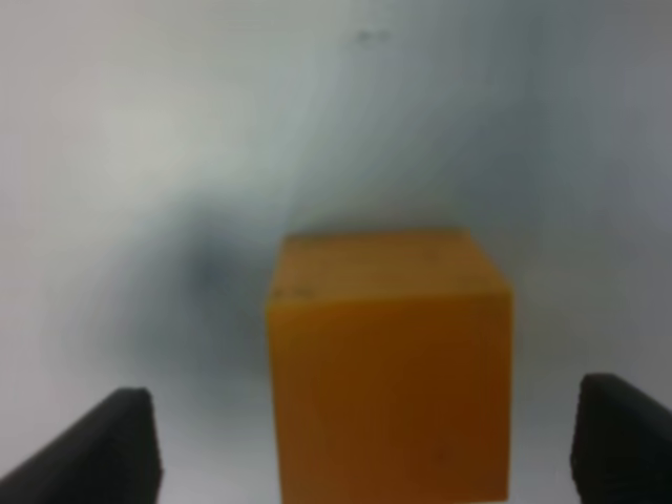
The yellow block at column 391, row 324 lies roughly 2.7 centimetres from the fingertips.
